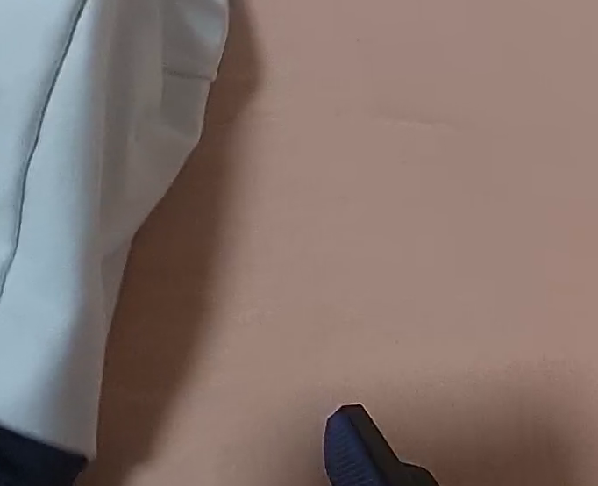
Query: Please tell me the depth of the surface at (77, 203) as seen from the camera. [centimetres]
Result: About 10.9 centimetres.
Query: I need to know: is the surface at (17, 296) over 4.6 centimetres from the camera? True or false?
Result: True.
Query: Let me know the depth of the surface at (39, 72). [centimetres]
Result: About 11.0 centimetres.
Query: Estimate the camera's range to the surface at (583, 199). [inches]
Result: About 7.0 inches.
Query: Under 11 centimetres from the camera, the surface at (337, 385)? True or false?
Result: False.
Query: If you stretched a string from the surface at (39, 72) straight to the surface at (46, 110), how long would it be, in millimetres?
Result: About 10 millimetres.
